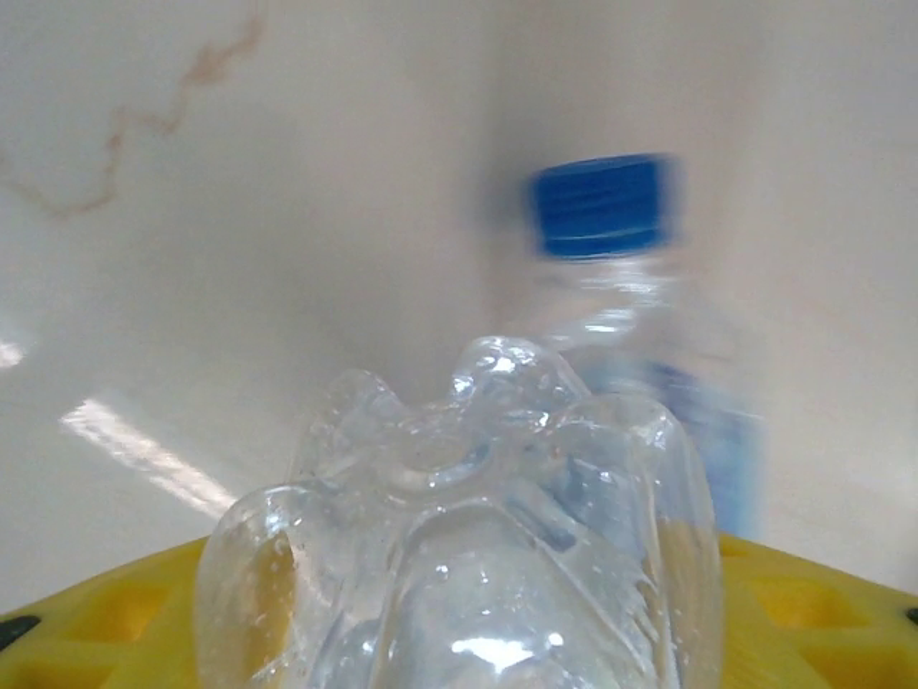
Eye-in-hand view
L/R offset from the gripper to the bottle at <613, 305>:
Right 0.045m.
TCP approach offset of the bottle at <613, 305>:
0.092m.
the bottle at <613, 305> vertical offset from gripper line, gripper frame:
Up 0.008m.
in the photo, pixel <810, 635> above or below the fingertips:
Below.
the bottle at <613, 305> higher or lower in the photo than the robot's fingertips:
Higher.
